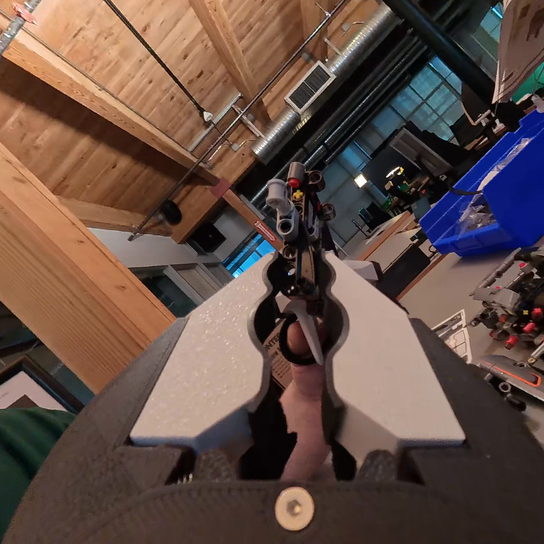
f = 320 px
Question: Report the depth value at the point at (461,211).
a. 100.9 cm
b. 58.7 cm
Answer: b

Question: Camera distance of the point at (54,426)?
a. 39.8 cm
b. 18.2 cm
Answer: a

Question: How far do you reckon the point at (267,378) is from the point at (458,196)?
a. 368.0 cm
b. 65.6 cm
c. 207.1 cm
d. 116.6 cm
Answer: b

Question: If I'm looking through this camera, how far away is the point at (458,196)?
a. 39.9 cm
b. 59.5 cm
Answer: b

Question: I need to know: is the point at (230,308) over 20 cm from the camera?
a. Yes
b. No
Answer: b

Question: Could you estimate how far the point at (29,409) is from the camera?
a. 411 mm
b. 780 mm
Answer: a

